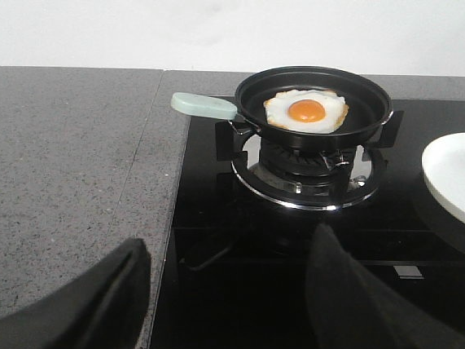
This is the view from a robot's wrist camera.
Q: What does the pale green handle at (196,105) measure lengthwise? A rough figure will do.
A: about 6 cm
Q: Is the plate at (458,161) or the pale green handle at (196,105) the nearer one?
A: the pale green handle
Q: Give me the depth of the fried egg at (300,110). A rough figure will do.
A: about 43 cm
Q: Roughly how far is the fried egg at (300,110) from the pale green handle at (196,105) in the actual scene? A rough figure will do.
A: about 12 cm
